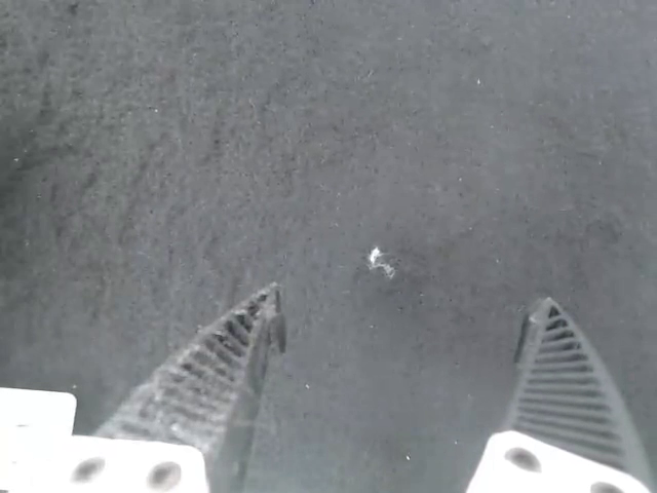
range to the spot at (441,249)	8in
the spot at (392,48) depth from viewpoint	8in
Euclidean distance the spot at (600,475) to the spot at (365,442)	5in
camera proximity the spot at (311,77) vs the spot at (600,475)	the spot at (600,475)
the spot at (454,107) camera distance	8in
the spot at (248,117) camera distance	8in
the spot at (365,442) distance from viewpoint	7in
